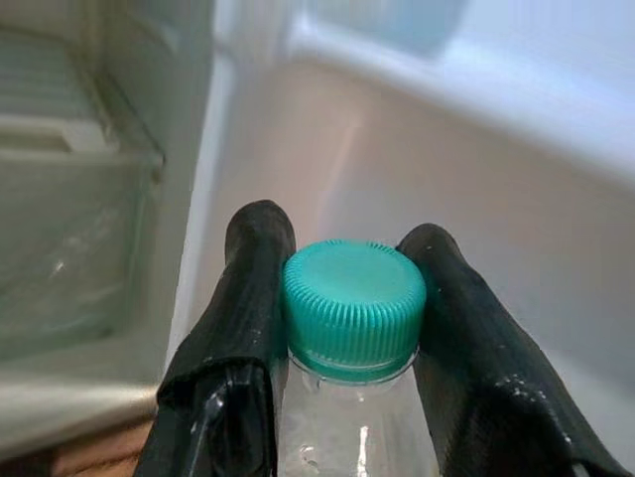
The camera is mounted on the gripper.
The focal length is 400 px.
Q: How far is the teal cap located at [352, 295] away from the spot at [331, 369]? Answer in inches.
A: 0.6 inches.
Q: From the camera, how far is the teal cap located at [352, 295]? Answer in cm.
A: 7.3 centimeters.
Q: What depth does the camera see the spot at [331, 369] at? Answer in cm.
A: 7.6 centimeters.
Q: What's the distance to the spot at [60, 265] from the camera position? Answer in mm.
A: 374 millimeters.
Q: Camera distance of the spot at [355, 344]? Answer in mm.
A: 72 millimeters.
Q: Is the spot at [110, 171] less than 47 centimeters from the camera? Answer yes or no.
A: Yes.
